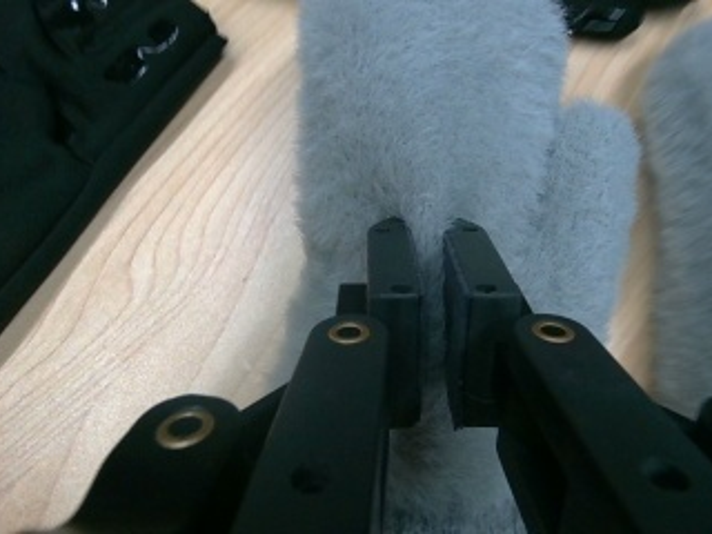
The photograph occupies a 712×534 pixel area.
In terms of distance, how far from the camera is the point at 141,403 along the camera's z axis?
0.15 m

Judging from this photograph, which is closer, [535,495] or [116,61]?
[535,495]

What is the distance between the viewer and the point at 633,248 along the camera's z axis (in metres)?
0.16

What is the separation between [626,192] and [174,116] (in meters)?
0.16

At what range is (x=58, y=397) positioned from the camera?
150 mm

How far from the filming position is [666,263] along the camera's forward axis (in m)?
0.15

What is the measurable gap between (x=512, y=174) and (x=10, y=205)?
15.7 centimetres

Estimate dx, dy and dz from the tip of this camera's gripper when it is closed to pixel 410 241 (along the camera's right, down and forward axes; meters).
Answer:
(-0.006, -0.008, -0.007)

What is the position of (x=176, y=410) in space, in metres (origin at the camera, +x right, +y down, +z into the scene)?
(-0.023, 0.019, 0.065)

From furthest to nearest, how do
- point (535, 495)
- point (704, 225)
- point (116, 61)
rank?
1. point (116, 61)
2. point (704, 225)
3. point (535, 495)

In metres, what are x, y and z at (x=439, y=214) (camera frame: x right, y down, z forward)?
(0.021, -0.013, 0.121)

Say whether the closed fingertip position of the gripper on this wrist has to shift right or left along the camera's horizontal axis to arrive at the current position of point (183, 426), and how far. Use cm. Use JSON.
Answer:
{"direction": "left", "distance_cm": 4.0}

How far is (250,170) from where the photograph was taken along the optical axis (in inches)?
6.88

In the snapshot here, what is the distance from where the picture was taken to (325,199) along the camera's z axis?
0.450 ft

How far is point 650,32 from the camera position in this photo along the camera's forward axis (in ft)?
0.64

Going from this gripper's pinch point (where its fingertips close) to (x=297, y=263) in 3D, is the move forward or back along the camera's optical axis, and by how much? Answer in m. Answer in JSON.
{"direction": "forward", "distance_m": 0.052}

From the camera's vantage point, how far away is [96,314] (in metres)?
0.16

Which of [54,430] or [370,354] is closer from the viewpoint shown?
[370,354]

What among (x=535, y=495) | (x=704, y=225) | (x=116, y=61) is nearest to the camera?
(x=535, y=495)

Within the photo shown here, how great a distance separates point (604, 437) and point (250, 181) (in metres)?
0.15

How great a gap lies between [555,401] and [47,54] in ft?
0.65

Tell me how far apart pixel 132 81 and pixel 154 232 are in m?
0.06

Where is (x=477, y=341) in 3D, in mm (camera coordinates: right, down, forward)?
(21, 13, 82)

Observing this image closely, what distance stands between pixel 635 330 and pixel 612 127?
0.07m

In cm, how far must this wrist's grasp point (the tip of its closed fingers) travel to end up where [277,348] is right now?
6.5

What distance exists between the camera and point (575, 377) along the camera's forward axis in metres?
0.06

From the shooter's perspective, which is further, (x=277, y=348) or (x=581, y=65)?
(x=581, y=65)
